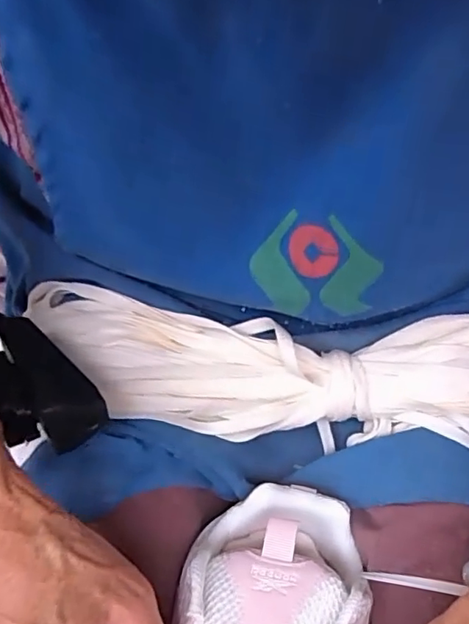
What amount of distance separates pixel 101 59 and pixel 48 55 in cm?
1.9

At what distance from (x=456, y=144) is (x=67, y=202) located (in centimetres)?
17.7

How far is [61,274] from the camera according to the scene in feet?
1.201

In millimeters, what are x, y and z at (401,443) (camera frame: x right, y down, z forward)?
(96, 76, 308)

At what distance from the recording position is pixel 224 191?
0.906ft

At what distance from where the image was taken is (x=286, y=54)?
8.81 inches

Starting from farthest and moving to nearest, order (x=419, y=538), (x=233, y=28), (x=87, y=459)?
(x=87, y=459) > (x=419, y=538) > (x=233, y=28)

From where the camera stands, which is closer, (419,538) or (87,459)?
(419,538)

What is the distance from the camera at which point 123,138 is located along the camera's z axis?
26.0 cm

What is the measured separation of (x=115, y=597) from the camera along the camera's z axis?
20.0 centimetres

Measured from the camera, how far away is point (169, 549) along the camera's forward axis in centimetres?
28.0

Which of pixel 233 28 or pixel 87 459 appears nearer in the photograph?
pixel 233 28

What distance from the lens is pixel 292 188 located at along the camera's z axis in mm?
265

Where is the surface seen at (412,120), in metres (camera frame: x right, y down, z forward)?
(0.068, -0.068, 0.233)

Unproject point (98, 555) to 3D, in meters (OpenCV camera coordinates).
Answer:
(-0.053, 0.095, 0.209)

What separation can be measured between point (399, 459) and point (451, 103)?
0.176 metres

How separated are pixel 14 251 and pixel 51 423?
0.179 metres

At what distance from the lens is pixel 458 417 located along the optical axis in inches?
11.95

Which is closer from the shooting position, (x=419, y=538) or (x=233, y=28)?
(x=233, y=28)

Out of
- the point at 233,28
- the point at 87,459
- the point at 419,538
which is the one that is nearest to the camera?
the point at 233,28

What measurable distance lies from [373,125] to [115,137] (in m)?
0.103

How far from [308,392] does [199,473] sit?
0.260 feet

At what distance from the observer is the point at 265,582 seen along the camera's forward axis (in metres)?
0.243
